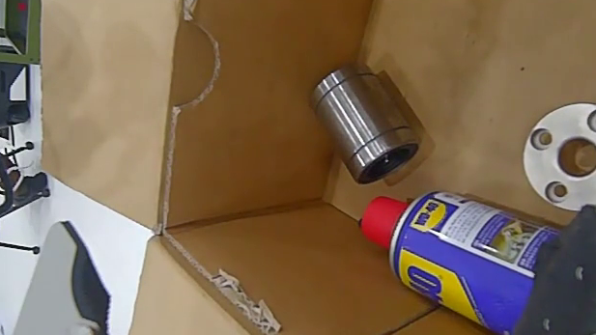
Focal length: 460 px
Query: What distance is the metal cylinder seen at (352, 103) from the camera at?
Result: about 31.8 centimeters
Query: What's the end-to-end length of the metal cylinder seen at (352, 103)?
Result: about 8.2 centimeters
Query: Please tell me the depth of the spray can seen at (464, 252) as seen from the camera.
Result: about 24.9 centimeters
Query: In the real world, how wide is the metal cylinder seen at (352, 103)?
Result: about 4.8 centimeters
